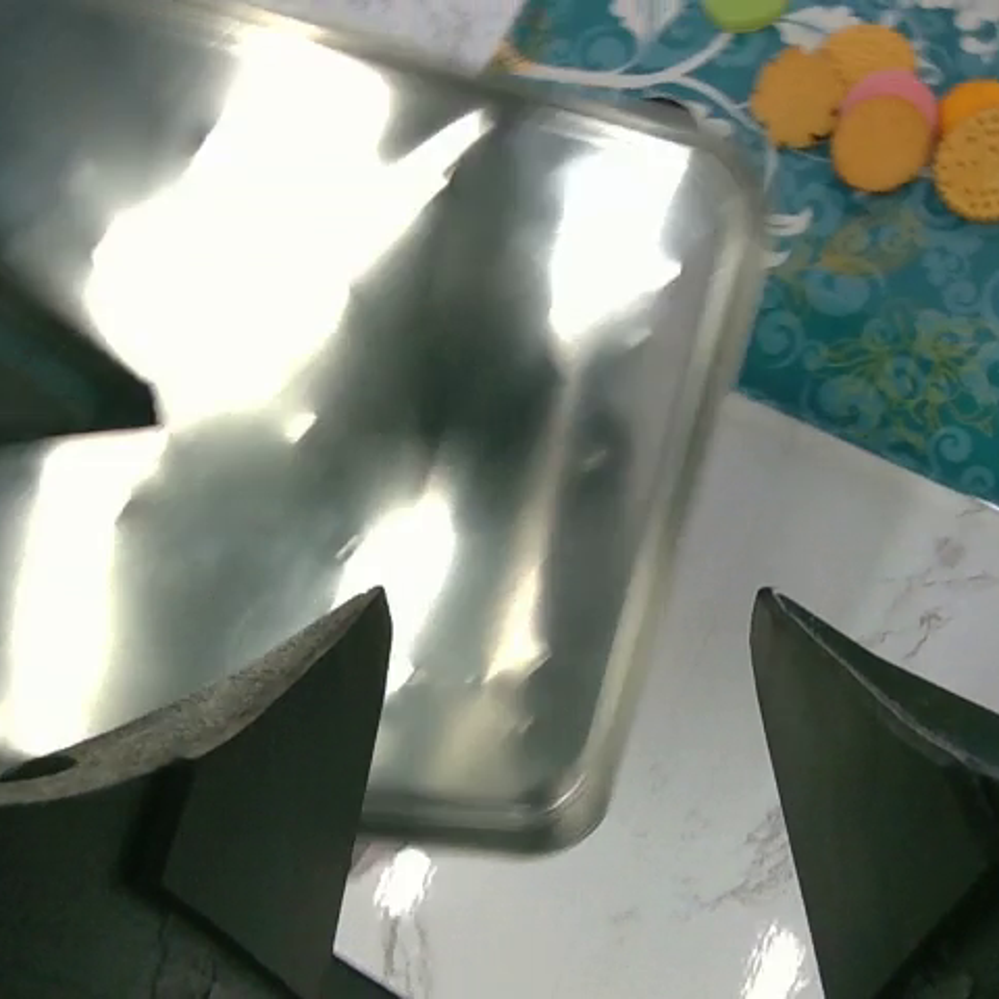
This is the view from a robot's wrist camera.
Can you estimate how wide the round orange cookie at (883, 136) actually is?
about 4.2 cm
